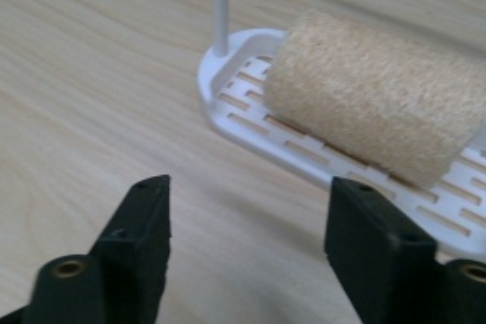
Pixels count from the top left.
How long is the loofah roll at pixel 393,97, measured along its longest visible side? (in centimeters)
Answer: 7.5 cm
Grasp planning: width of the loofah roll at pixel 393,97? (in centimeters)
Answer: 4.7 cm
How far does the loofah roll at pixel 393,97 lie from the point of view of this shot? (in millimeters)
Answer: 130 mm
